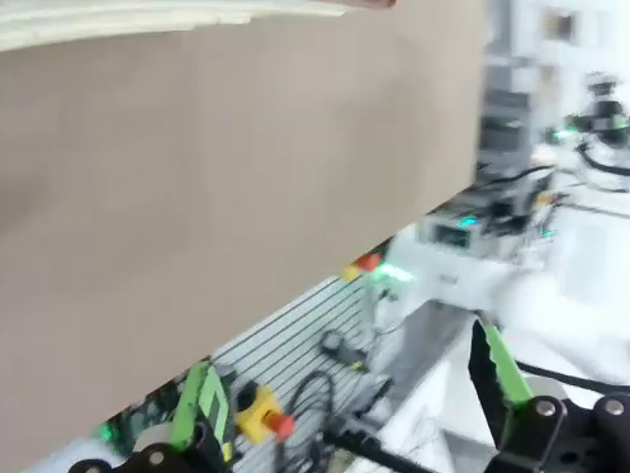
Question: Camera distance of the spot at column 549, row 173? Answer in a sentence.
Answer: Looking through the camera, the spot at column 549, row 173 is about 2580 millimetres away.

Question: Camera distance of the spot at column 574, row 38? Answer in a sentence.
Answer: Looking through the camera, the spot at column 574, row 38 is about 2479 millimetres away.

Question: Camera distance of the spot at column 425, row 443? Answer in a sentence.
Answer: Looking through the camera, the spot at column 425, row 443 is about 1290 millimetres away.

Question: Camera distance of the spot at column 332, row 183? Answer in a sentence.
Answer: Looking through the camera, the spot at column 332, row 183 is about 605 millimetres away.

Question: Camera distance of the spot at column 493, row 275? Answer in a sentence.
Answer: Looking through the camera, the spot at column 493, row 275 is about 916 millimetres away.

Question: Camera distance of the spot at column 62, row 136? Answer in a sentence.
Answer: Looking through the camera, the spot at column 62, row 136 is about 306 millimetres away.

